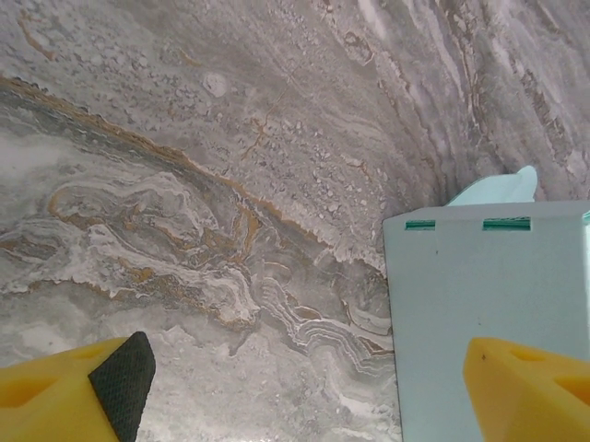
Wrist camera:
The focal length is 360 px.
> What's the range from the camera to the surface at [354, 262]? Tell me briefly.
Estimated at 7.8 inches.
> What's the range from the camera to the surface at [483, 261]? Tell me briefly.
Estimated at 6.1 inches.
> What's the range from the camera to the surface at [276, 109]? Tell me briefly.
Estimated at 6.8 inches.
